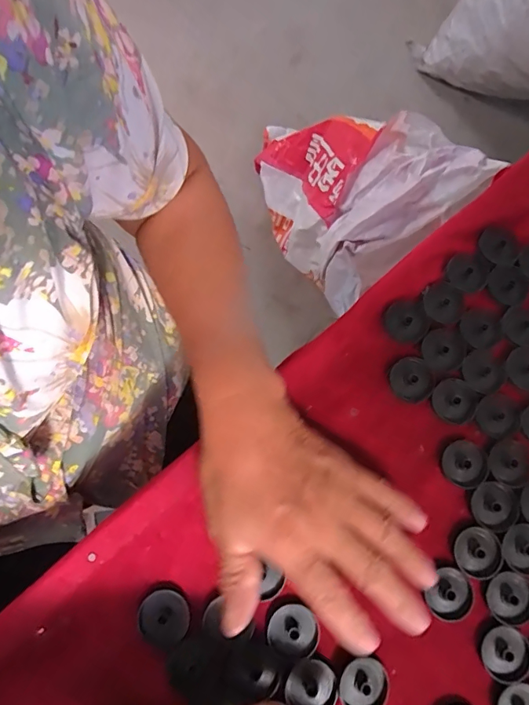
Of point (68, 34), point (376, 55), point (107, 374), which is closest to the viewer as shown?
point (68, 34)

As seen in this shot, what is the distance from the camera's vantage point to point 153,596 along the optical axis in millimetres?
295

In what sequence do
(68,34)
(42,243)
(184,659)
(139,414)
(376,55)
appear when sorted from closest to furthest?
(68,34)
(42,243)
(184,659)
(139,414)
(376,55)

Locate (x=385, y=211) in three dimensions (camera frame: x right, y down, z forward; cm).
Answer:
(18.0, -20.9, 65.3)

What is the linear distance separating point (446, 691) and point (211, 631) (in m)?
0.160

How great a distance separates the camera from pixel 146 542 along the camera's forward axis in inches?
12.06

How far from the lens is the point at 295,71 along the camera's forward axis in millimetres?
1152

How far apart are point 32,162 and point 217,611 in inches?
11.43

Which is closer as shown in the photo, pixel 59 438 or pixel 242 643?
pixel 242 643

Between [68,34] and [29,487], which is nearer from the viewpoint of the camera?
[68,34]

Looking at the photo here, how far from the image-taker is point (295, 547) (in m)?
0.252

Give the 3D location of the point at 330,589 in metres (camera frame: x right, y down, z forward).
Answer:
(0.038, 0.136, 0.253)

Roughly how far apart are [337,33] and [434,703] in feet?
5.469

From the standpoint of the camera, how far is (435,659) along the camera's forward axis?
0.295 meters

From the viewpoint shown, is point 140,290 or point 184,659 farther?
point 140,290

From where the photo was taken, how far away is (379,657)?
11.48 inches

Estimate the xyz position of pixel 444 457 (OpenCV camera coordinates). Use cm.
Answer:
(13.3, 7.8, 32.6)

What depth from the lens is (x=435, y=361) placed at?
33.5cm

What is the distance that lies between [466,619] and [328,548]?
0.127 metres

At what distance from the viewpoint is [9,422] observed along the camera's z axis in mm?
274

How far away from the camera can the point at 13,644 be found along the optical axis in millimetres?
290

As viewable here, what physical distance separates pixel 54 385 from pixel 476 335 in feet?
1.008

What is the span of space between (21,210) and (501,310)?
335mm
